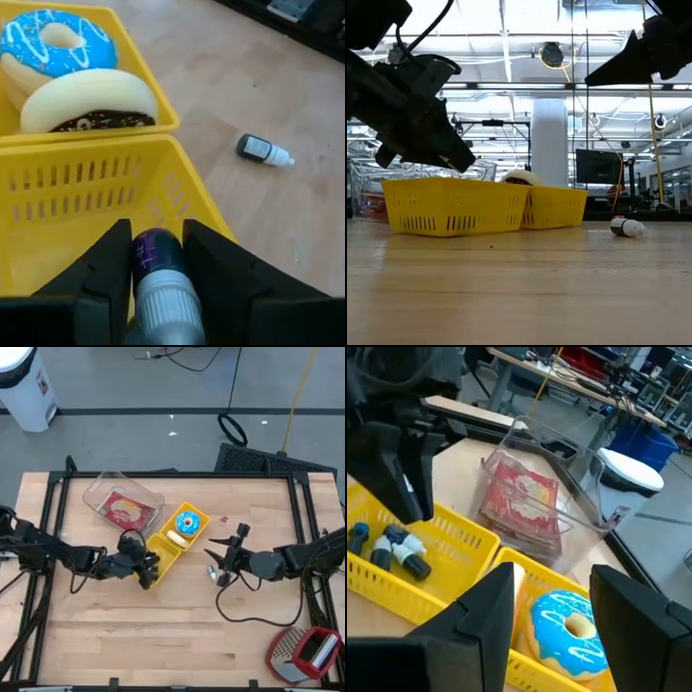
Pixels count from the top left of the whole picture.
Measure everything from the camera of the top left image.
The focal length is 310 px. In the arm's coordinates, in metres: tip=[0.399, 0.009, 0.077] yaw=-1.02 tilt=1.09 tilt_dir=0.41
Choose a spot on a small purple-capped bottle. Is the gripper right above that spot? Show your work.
Small purple-capped bottle: pixel (158, 271)
Where the gripper would land: (107, 306)
Gap right in the picture: about -0.006 m (measured parallel to the ground, though from here the point appears right of the landing spot)
Gap up in the picture: about -0.023 m (measured parallel to the ground, though from here the point appears above the landing spot)
Picture right, in the arm's axes = (cos(yaw), sin(yaw)) = (cos(-1.02), sin(-1.02)) = (0.523, -0.852)
Picture up, in the arm's axes = (-sin(yaw), cos(yaw)) = (0.852, 0.523)
Move = gap right * picture right + gap up * picture up = -0.006 * (0.523, -0.852) + (-0.023) * (0.852, 0.523) = (-0.023, -0.007) m
New position = tip + move = (0.399, 0.009) + (-0.023, -0.007) = (0.376, 0.002) m
Length of the move = sqrt((-0.023)^2 + (-0.007)^2) = 0.024 m
Lined up (within 0.02 m)? 0.024 >= 0.02, so no
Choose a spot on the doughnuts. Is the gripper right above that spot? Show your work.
Doughnuts: pixel (49, 43)
Where the gripper would land: (107, 306)
Gap right in the picture: about -0.061 m
Gap up in the picture: about 0.147 m
Picture right, in the arm's axes = (cos(yaw), sin(yaw)) = (cos(-1.02), sin(-1.02)) = (0.523, -0.852)
Picture up, in the arm's axes = (-sin(yaw), cos(yaw)) = (0.852, 0.523)
Move = gap right * picture right + gap up * picture up = -0.061 * (0.523, -0.852) + 0.147 * (0.852, 0.523) = (0.093, 0.129) m
New position = tip + move = (0.399, 0.009) + (0.093, 0.129) = (0.492, 0.138) m
Length of the move = sqrt(0.093^2 + 0.129^2) = 0.159 m
Lined up (within 0.02 m)? 0.159 >= 0.02, so no
